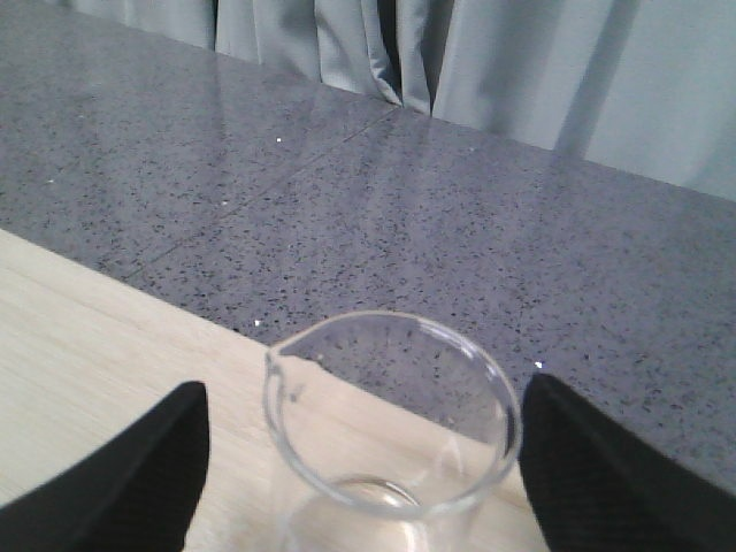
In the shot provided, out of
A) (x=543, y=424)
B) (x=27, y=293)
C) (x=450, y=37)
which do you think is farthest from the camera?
(x=450, y=37)

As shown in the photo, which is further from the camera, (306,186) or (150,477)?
(306,186)

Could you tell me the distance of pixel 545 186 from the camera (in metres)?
0.39

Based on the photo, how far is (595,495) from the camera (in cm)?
8.4

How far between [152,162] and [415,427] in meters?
0.25

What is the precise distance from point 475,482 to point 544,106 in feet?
1.22

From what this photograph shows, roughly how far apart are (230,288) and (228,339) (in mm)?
59

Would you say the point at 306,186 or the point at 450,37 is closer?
the point at 306,186

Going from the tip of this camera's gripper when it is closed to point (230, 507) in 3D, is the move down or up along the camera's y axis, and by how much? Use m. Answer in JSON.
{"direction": "down", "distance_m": 0.032}

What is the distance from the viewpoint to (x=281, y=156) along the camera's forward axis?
0.38 meters

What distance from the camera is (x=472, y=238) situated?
319mm

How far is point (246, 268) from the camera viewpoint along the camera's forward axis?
268 millimetres

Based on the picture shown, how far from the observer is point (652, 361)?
0.25m

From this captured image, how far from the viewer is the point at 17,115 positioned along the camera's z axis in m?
0.37

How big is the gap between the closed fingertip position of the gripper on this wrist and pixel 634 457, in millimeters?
51

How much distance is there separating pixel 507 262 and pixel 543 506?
20.6 centimetres

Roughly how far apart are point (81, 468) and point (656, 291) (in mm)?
288

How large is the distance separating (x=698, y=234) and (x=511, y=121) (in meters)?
0.18

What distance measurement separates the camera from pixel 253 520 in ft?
0.48

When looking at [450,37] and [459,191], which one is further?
[450,37]

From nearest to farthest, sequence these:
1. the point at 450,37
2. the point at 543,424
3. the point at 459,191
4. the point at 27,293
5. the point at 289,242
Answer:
the point at 543,424 → the point at 27,293 → the point at 289,242 → the point at 459,191 → the point at 450,37

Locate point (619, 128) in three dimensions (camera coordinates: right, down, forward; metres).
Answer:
(0.195, -0.107, 0.447)

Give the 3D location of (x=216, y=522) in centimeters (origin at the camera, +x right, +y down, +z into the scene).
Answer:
(-4.0, 6.6, 14.5)

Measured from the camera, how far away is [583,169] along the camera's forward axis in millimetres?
425

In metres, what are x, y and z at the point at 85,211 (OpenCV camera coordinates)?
(-0.147, -0.027, 0.291)

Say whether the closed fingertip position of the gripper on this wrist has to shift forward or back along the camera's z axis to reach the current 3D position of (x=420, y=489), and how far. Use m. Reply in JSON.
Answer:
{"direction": "forward", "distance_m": 0.044}

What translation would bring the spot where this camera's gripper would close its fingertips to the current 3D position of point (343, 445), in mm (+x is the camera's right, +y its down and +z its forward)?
(-9, 23, 52)
